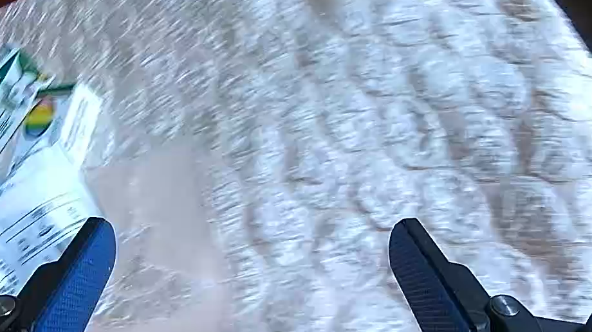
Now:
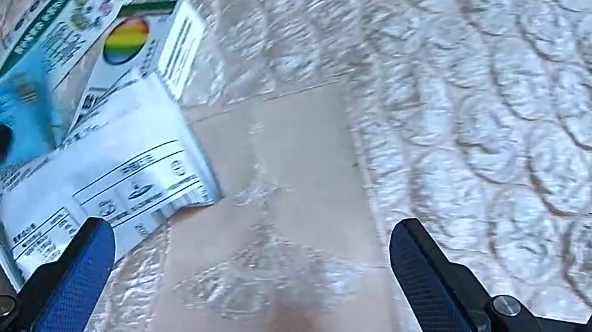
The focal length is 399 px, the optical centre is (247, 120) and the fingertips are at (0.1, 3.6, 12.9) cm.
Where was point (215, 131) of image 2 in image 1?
[107, 186]
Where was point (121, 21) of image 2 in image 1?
[37, 102]
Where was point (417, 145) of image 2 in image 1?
[253, 184]
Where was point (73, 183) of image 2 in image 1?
out of view
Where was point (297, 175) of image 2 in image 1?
[162, 215]
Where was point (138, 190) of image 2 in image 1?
[44, 229]
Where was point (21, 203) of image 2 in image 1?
out of view
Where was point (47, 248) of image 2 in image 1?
out of view
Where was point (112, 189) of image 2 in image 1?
[26, 230]
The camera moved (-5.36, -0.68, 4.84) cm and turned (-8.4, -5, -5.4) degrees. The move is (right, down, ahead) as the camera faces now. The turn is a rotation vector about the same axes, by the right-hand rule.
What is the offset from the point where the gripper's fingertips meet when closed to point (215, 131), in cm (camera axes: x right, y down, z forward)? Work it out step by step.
Same point in image 1: (107, 186)
Lens distortion: too large to triangulate
Depth ≈ 19.8 cm
Right of the camera = (x − centre x) × depth / focal length = (215 − 247) × 19.8 / 399 = -1.6 cm
Down from the camera = (y − centre y) × depth / focal length = (131 − 120) × 19.8 / 399 = 0.5 cm
Offset = (right, down, depth) − fingertips = (-1.6, 0.5, 19.8) − (0.1, 3.6, 12.9) = (-1.7, -3.1, 6.9) cm
Would closing now pinch that exact spot? no
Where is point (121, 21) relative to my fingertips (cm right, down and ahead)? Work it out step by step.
Same point in image 1: (37, 102)
Lens distortion: too large to triangulate
Depth ≈ 22.6 cm
Right of the camera ≈ -7.6 cm
Down from the camera ≈ -5.9 cm
Offset = (right, down, depth) − fingertips = (-7.6, -5.9, 22.6) − (0.1, 3.6, 12.9) = (-7.7, -9.5, 9.7) cm
Would closing now pinch that exact spot? no
